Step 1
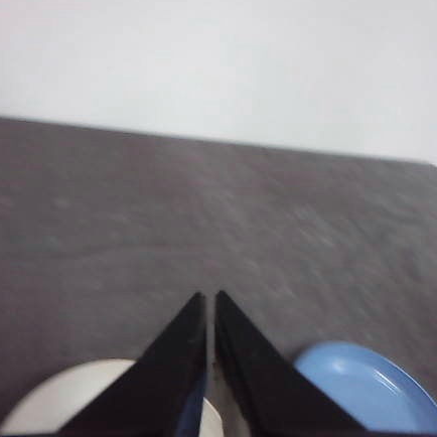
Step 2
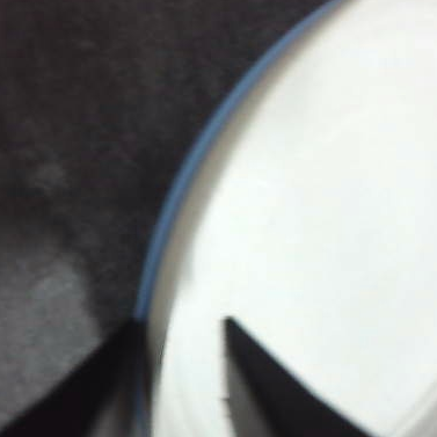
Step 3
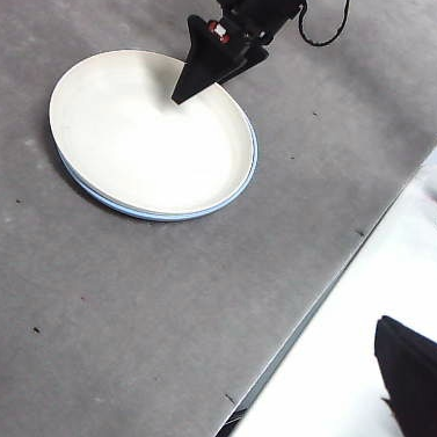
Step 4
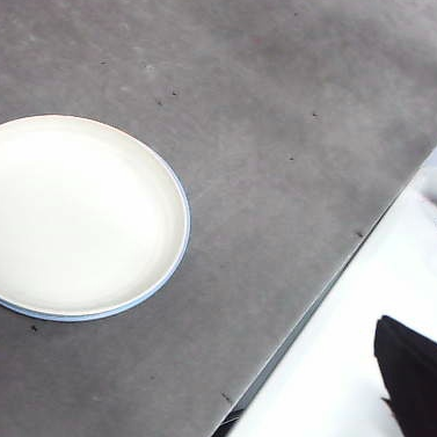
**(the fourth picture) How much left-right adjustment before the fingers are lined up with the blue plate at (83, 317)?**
left 79 millimetres

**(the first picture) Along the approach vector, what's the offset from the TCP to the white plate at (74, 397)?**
210 millimetres

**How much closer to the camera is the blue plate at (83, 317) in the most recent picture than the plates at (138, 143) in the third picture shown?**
108 millimetres

